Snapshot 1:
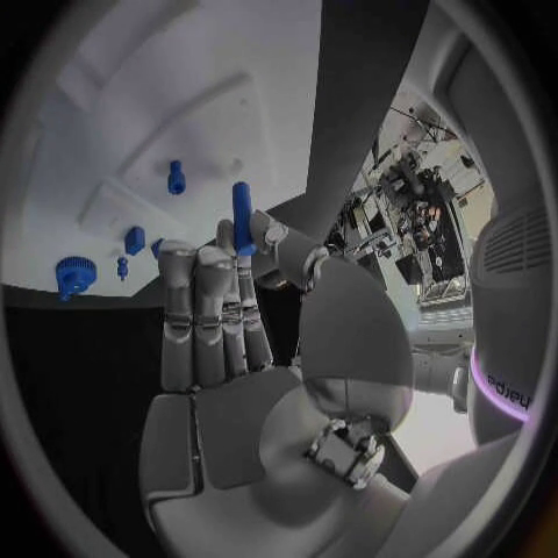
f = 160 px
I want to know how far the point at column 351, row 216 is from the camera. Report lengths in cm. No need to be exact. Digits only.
127
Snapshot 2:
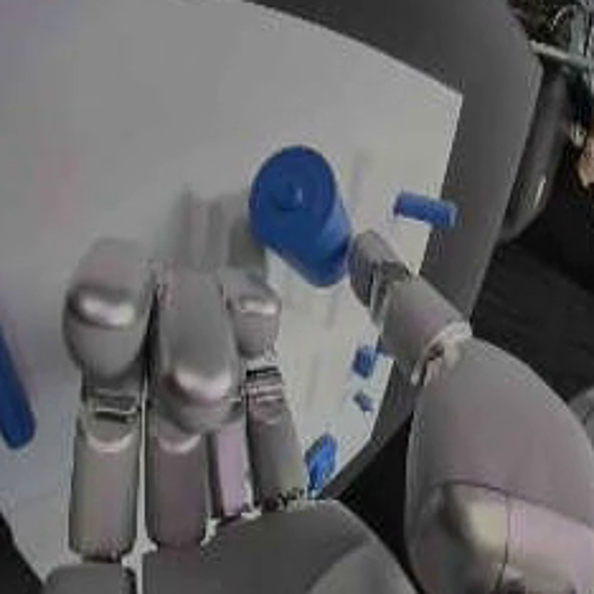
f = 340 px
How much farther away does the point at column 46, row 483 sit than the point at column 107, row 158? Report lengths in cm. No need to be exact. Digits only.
2
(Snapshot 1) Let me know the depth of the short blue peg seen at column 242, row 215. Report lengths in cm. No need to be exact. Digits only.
12
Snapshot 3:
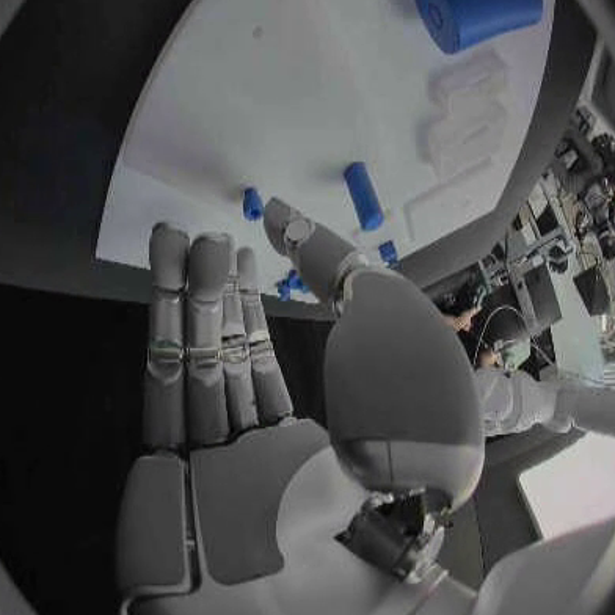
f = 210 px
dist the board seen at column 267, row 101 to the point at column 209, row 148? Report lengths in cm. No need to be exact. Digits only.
4
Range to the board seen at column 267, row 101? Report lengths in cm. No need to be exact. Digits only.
9
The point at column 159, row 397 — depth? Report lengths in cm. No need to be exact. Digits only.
7
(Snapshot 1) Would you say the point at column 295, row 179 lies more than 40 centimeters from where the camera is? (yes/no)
no
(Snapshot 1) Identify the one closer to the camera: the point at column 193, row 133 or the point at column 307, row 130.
point at column 193, row 133
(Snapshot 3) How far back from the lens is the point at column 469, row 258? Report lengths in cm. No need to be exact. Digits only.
53
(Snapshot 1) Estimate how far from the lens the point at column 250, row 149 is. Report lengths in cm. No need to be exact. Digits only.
12
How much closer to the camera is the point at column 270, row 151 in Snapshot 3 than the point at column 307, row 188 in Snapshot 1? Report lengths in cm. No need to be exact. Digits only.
10
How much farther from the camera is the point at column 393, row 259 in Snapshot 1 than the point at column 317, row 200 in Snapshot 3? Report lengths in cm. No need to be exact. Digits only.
241
